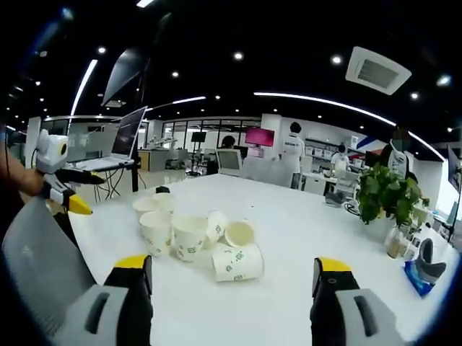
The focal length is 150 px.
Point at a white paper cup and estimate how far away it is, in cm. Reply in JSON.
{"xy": [190, 228], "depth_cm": 26.7}
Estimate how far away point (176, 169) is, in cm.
504.7
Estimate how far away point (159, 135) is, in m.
5.267
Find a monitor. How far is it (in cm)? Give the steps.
Location: (258, 136)
Edges: (246, 134), (273, 138)
Apparent size = sqrt((273 - 246)^2 + (138 - 134)^2) = 27 px
Actual size ≈ 55.9 cm
Distance from the camera = focal length * actual size / apparent size = 150 * 55.9 / 27 = 310.6 cm
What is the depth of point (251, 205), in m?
0.673
